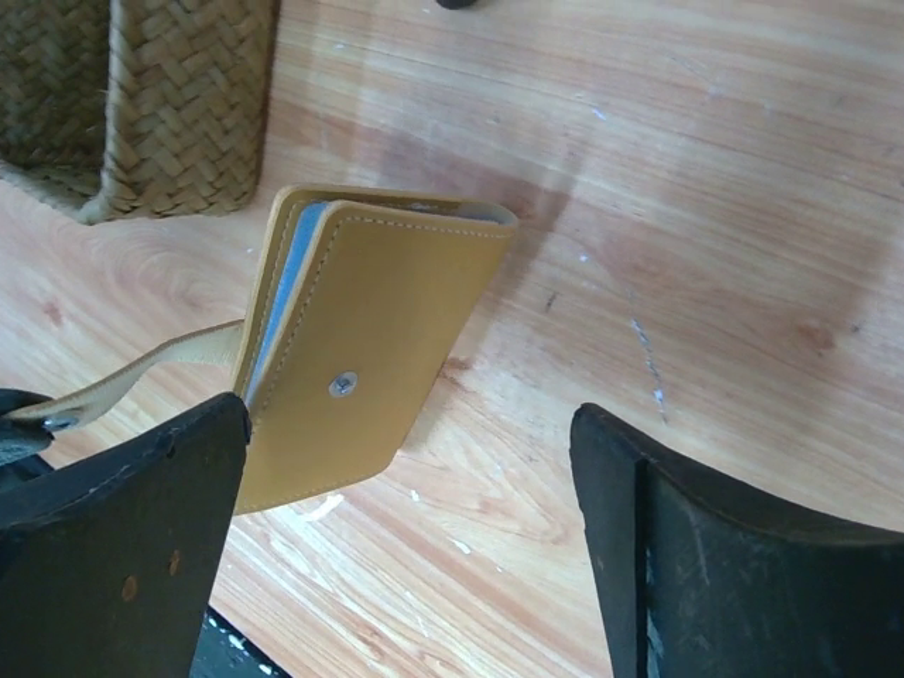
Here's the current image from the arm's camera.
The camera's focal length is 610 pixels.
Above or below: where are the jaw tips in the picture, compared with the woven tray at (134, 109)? Below.
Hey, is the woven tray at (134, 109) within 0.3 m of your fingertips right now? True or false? True.
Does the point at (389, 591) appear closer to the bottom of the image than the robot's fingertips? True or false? True.
